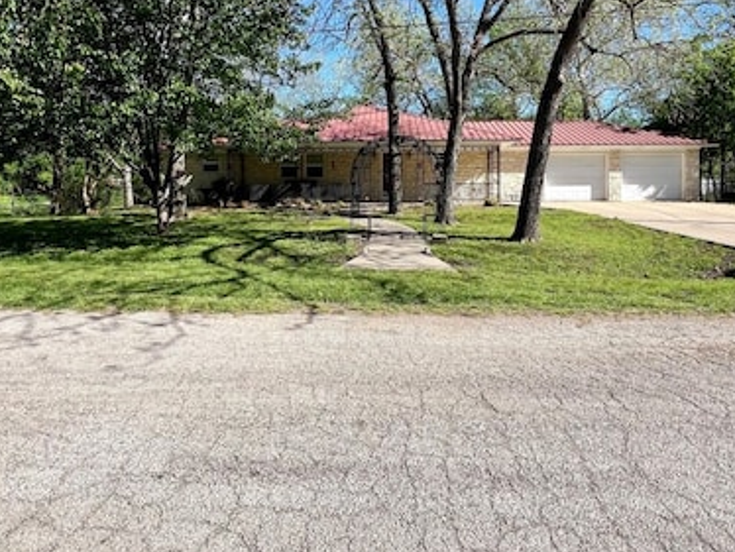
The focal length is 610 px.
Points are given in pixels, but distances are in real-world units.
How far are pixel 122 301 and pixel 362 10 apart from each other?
897cm

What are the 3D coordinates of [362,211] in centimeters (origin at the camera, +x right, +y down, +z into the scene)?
(-16, -215, 1962)

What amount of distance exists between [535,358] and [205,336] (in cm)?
279

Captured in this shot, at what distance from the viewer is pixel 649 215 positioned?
728 inches

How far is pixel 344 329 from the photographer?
5.75 m

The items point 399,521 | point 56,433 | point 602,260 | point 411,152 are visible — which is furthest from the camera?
point 411,152

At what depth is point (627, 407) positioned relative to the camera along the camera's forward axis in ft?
12.6

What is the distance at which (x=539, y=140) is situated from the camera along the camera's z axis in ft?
35.8

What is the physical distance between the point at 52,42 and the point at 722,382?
33.6 feet

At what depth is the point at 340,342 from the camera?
17.4 ft

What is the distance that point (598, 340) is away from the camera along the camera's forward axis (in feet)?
17.5

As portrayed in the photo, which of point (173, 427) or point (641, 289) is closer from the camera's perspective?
point (173, 427)

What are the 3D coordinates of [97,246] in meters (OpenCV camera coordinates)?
(-5.09, -0.59, 11.52)

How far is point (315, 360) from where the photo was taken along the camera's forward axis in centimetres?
480

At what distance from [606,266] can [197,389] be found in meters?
7.62

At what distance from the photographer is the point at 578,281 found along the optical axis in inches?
316

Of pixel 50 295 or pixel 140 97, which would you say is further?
pixel 140 97

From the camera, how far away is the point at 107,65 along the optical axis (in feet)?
33.1

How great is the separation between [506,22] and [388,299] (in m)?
12.0

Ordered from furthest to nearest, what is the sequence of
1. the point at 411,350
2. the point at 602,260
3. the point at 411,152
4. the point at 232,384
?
the point at 411,152
the point at 602,260
the point at 411,350
the point at 232,384

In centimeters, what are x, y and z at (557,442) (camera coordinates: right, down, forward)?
(100, 86, 335)

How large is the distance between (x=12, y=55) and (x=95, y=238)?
13.7 feet

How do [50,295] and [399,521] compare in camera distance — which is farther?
[50,295]
